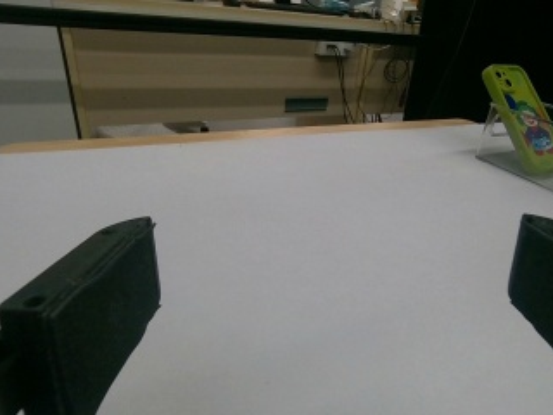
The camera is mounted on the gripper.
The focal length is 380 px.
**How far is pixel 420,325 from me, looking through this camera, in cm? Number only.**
21.5

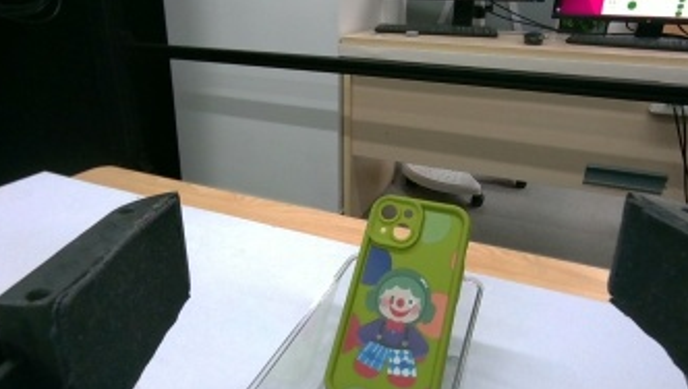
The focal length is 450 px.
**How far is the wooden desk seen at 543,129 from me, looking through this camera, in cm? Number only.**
135.0

